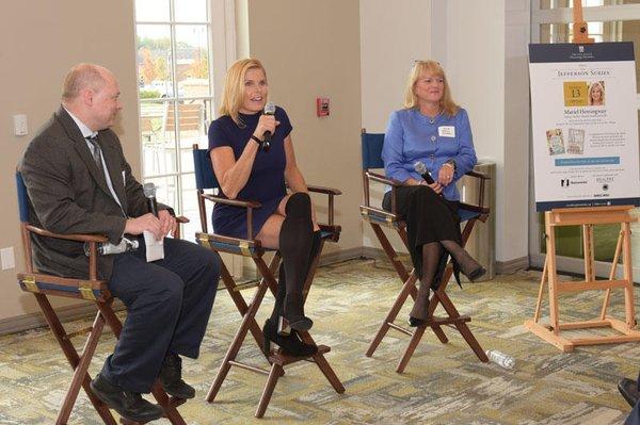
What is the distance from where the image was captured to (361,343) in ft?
17.6

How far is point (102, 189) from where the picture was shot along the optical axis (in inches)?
157

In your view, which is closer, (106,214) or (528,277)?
(106,214)

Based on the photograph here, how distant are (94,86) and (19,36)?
1.80 meters

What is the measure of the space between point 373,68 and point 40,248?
4.03m

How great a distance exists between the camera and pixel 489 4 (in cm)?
685

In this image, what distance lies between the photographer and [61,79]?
5.73 meters

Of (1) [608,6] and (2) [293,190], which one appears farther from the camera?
(1) [608,6]

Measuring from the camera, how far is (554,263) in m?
5.40

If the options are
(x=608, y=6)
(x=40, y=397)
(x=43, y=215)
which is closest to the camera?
(x=43, y=215)

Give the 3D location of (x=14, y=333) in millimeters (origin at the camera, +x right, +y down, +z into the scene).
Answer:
(-1777, 707, 5668)

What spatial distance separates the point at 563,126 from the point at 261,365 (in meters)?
2.12

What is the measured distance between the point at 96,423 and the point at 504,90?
3870 mm

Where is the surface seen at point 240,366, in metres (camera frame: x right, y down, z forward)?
(-0.37, 0.73, 4.59)

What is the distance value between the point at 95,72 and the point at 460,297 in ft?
10.5

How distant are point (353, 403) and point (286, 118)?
1.54 metres

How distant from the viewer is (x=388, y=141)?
5379mm

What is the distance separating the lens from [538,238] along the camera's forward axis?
719 centimetres

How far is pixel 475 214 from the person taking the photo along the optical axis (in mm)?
5125

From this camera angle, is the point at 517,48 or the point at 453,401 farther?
the point at 517,48

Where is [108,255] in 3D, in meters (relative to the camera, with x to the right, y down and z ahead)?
(-0.84, 0.17, 3.86)

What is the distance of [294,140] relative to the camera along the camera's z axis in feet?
23.2

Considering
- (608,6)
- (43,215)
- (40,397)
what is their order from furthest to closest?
(608,6)
(40,397)
(43,215)
